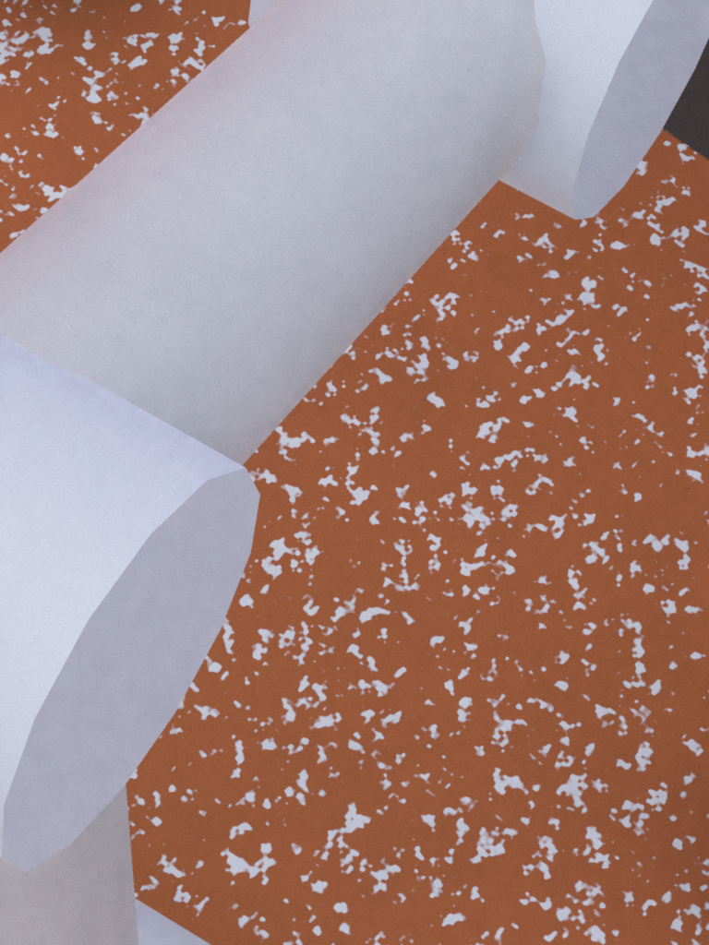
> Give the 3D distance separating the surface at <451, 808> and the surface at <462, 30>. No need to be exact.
0.38 m
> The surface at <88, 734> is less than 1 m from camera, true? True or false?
true
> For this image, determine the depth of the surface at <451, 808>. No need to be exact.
1.01 m
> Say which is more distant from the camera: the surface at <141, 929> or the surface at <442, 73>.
the surface at <141, 929>
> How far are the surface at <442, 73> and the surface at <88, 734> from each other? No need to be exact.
0.21 m
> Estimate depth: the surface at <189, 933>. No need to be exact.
0.85 m
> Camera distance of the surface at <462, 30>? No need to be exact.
0.71 m
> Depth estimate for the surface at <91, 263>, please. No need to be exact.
0.61 m
